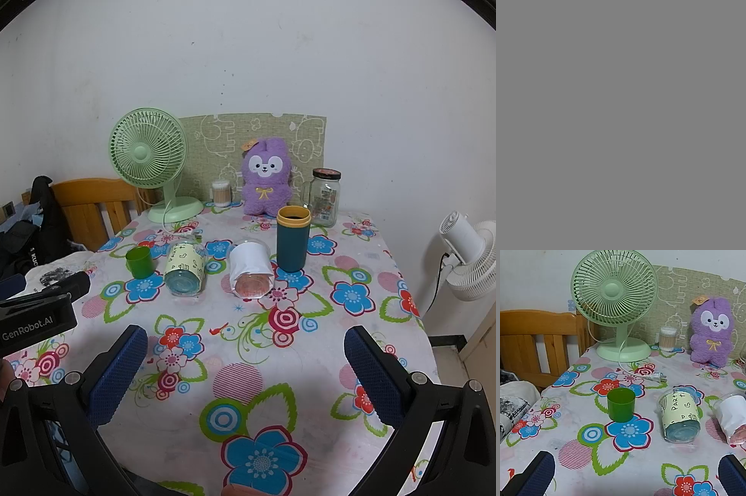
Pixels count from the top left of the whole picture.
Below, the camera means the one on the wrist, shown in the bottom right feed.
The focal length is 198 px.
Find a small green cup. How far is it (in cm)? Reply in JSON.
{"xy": [621, 404], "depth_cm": 34.2}
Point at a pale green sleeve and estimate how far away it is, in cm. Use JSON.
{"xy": [679, 415], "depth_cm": 29.8}
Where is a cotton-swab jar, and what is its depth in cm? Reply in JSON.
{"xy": [667, 338], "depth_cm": 63.4}
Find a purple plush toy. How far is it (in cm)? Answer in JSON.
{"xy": [712, 331], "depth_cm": 53.8}
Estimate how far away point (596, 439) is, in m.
0.329
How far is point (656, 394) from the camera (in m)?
0.445
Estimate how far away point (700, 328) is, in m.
0.557
